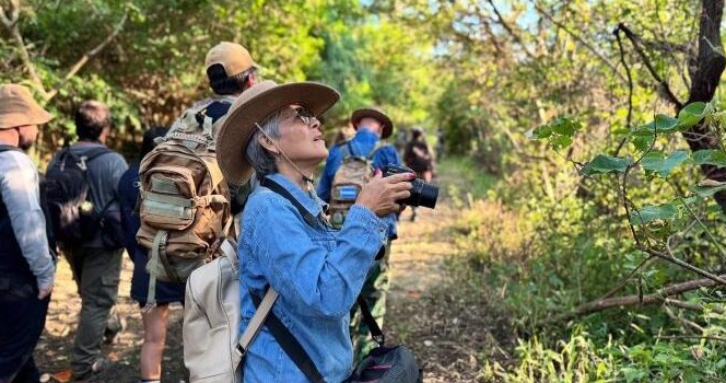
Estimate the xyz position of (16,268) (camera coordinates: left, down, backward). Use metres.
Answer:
(1.76, 0.39, -3.05)

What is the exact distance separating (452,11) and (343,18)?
794cm

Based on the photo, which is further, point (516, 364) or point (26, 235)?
point (516, 364)

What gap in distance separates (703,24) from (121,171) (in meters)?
3.71

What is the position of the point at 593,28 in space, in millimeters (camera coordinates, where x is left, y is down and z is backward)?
(-2036, -1437, -5413)

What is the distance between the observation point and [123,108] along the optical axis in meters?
8.37

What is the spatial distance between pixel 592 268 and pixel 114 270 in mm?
3446

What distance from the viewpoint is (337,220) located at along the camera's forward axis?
3.93 metres

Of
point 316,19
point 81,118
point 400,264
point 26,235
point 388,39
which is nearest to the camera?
point 26,235

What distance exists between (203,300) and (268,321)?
243 millimetres

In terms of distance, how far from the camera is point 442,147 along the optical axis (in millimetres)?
28103

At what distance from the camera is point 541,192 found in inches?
286

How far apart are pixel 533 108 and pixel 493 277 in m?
2.62

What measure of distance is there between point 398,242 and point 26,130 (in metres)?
6.41

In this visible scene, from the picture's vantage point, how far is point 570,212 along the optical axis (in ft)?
17.7

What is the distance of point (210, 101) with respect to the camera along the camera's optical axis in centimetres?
325

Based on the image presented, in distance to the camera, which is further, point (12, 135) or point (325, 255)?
point (12, 135)

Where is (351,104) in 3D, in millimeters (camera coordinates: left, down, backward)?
(308, -2317, -16179)

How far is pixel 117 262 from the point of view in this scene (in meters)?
4.25

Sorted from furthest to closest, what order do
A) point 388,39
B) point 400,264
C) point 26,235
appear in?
point 388,39 → point 400,264 → point 26,235

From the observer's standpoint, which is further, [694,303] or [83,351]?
[83,351]

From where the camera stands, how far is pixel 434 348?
4.58 metres

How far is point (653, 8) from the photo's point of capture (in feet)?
15.9
